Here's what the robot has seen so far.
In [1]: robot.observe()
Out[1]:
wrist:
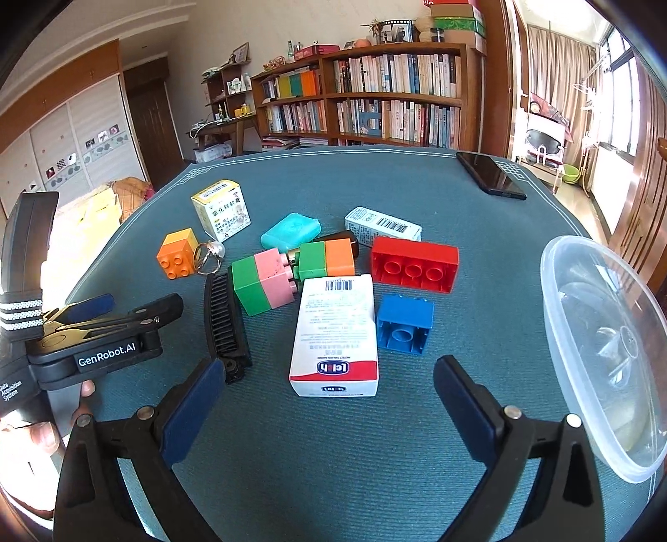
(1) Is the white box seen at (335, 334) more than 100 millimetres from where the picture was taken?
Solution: Yes
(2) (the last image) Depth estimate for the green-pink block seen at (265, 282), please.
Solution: 172 millimetres
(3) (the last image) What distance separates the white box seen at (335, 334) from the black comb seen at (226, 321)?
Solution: 83 millimetres
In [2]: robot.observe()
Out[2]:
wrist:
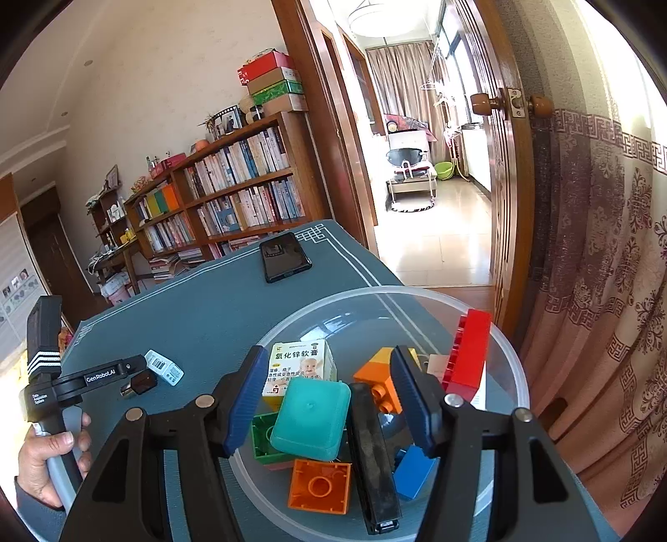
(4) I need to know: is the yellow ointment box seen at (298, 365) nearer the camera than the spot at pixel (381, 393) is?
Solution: No
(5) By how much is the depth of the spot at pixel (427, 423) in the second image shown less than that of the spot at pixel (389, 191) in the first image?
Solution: 236 millimetres
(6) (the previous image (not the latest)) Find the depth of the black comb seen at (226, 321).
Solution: 171 millimetres
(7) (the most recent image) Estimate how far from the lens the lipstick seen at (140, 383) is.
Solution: 240 millimetres
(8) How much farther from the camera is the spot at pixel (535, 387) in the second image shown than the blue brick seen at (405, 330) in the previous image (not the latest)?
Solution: 404 millimetres
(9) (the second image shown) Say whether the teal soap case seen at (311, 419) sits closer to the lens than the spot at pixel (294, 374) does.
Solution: Yes
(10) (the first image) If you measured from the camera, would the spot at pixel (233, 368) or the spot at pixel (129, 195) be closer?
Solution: The spot at pixel (233, 368)
